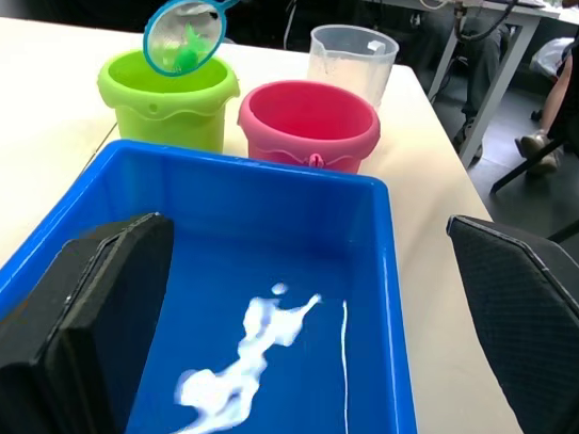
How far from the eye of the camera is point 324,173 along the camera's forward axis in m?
0.268

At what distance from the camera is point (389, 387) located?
16.6 cm

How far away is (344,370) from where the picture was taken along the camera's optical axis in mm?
229

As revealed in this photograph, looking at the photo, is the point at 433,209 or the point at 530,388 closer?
the point at 530,388

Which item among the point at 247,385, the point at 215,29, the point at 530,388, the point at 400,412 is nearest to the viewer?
the point at 530,388

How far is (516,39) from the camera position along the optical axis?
106.2 centimetres

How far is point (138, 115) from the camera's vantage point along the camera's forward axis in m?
0.311

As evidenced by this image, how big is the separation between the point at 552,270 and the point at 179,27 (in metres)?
0.322

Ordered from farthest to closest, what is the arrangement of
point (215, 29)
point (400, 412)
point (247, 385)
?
1. point (215, 29)
2. point (247, 385)
3. point (400, 412)

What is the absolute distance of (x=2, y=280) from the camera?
7.31 inches

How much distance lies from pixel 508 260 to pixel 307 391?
169 mm

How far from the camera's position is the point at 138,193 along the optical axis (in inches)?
11.37

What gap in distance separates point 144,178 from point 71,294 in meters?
0.235

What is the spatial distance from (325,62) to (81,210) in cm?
26.8

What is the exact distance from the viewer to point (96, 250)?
0.227ft

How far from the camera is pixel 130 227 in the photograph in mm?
77

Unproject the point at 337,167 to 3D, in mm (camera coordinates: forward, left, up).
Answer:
(286, -33, 33)

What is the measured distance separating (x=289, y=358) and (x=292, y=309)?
0.116 ft

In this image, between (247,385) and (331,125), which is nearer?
(247,385)

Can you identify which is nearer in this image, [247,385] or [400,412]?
[400,412]

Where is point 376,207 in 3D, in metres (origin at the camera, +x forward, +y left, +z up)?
(0.249, -0.052, 0.006)

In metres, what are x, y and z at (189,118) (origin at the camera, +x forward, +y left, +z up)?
(0.316, 0.076, 0.074)

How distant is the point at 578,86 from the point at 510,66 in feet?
1.192
